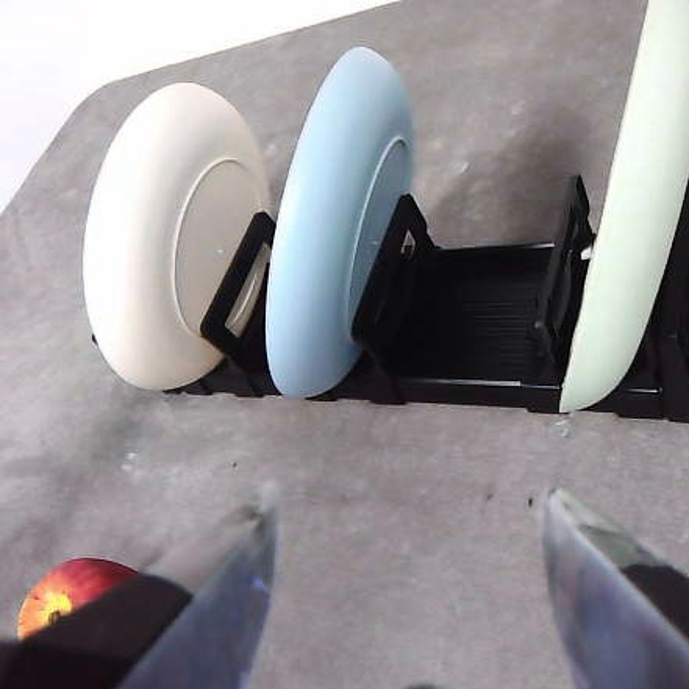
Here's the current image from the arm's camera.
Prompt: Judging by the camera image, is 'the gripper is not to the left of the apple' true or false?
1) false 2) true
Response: 2

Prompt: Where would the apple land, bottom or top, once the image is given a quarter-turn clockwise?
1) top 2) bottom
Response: 1

